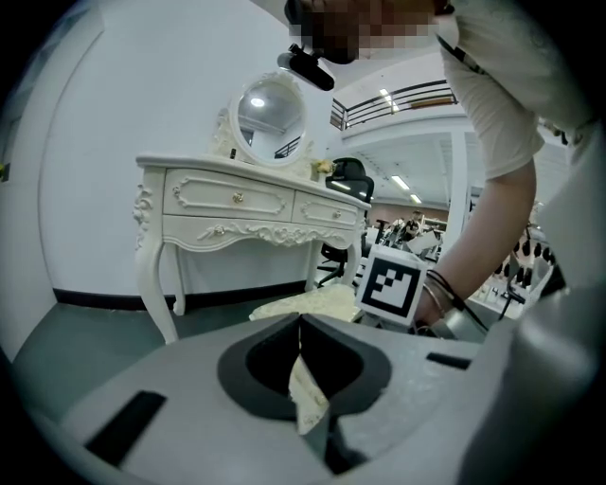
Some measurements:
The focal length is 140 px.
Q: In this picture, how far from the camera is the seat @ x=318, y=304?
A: From the viewpoint of this photo, the seat @ x=318, y=304 is 14.1 inches away.
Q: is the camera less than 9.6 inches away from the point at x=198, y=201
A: no
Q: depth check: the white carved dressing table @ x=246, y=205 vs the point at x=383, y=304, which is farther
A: Of the white carved dressing table @ x=246, y=205 and the point at x=383, y=304, the one sitting further away is the white carved dressing table @ x=246, y=205.
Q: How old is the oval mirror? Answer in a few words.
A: Can't tell from the photo.
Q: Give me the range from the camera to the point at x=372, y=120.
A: In camera coordinates, the point at x=372, y=120 has a depth of 89.6 inches.
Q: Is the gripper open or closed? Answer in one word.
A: Closed
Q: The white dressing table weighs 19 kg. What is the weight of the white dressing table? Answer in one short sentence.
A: The white dressing table weighs 19 kg.
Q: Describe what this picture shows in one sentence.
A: A wrist or hand-held gripper camera looks out at a white carved dressing table with an oval mirror in a large indoor room, while a person in a white shirt leans in on the right beside a cube with a black-and-white marker.
